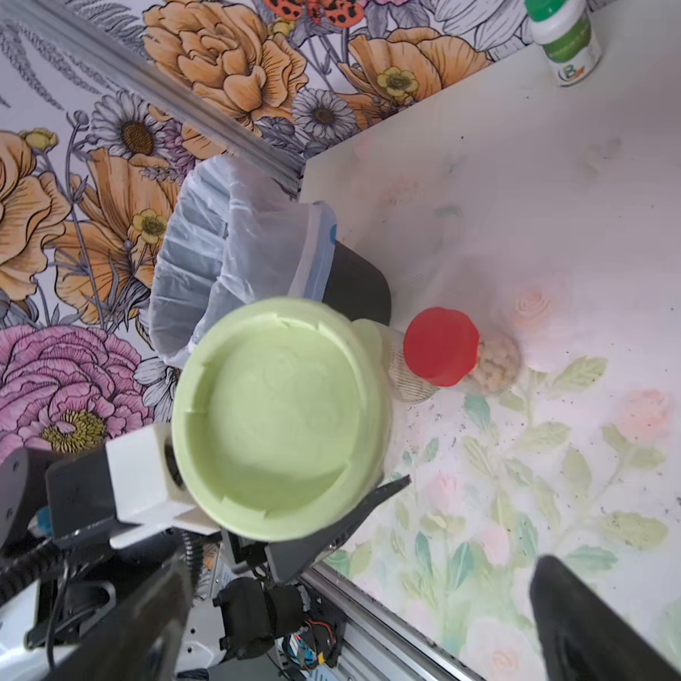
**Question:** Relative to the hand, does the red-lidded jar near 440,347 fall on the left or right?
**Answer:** right

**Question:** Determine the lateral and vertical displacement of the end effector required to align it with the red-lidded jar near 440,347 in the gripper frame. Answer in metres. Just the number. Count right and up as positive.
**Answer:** (0.072, -0.064)

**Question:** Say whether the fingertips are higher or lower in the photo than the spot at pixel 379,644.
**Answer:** higher

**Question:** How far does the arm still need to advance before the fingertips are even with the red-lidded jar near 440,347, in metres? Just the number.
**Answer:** 0.258

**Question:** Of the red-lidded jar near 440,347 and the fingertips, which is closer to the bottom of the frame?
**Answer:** the fingertips

